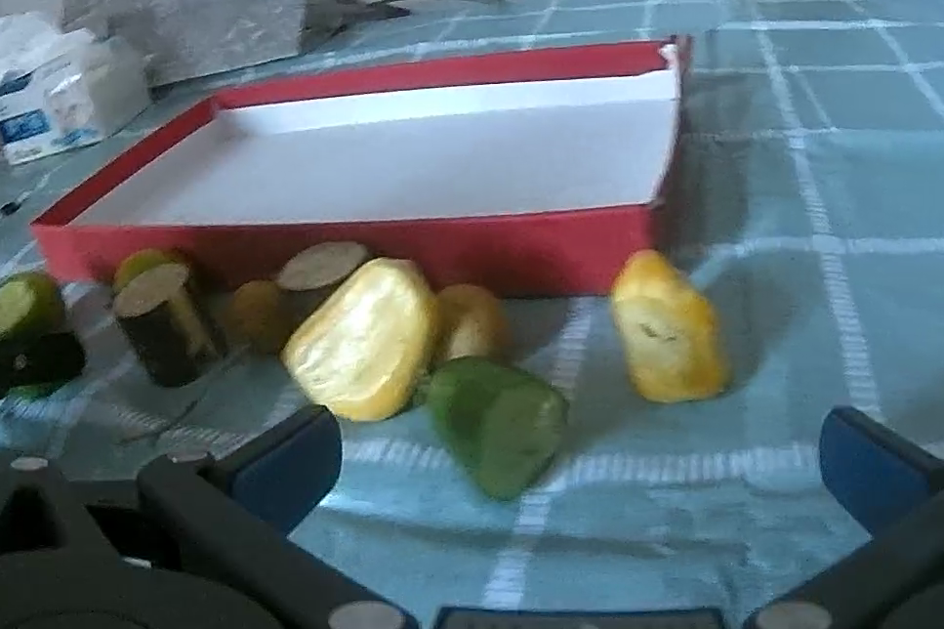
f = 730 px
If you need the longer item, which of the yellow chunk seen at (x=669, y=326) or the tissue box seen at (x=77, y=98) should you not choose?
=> the yellow chunk
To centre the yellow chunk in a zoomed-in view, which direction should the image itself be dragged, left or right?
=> left
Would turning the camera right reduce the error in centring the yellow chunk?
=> yes
